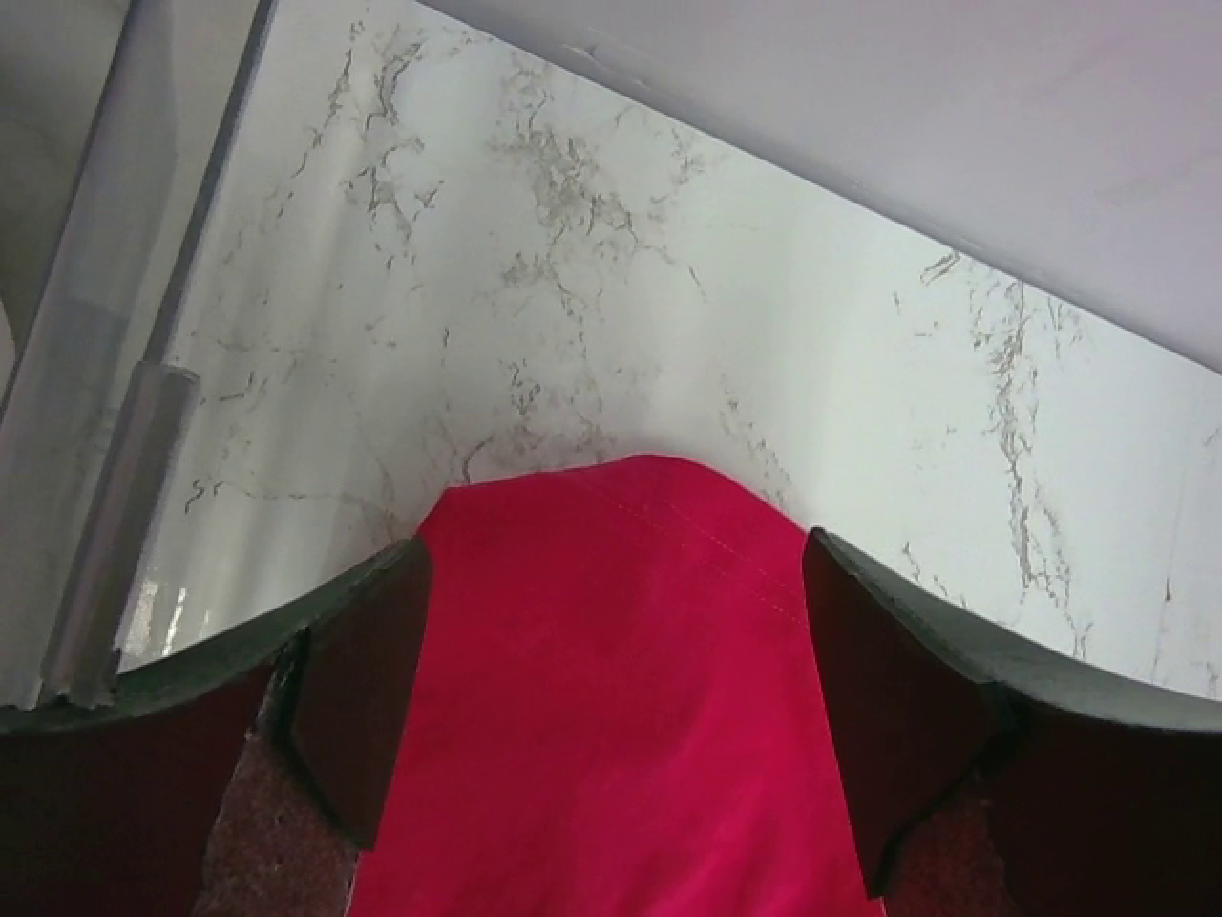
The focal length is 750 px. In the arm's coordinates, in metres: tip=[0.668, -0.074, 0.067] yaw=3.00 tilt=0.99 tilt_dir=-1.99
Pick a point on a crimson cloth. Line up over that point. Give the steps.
Crimson cloth: at (617, 746)
Going straight down, the gripper lands at: (558, 545)
Error right in the picture ~ 0.018 m
Error up in the picture ~ -0.052 m
Picture right, in the arm's axes = (cos(yaw), sin(yaw)) = (cos(3.00), sin(3.00)) = (-0.990, 0.141)
Picture up, in the arm's axes = (-sin(yaw), cos(yaw)) = (-0.141, -0.990)
Move = error right * picture right + error up * picture up = 0.018 * (-0.990, 0.141) + (-0.052) * (-0.141, -0.990) = (-0.010, 0.054) m
Target = tip + move = (0.668, -0.074) + (-0.010, 0.054) = (0.658, -0.020) m
Length of the move = sqrt((-0.010)**2 + 0.054**2) = 0.055 m
Lined up already (within 0.02 m)? 0.055 >= 0.02, so no
